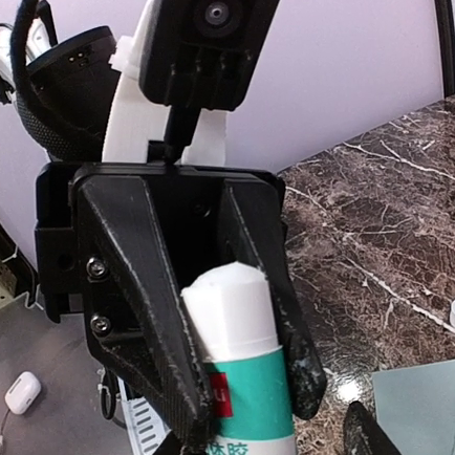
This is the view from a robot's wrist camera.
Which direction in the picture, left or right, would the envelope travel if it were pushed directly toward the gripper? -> Left
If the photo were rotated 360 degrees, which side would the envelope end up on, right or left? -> Right
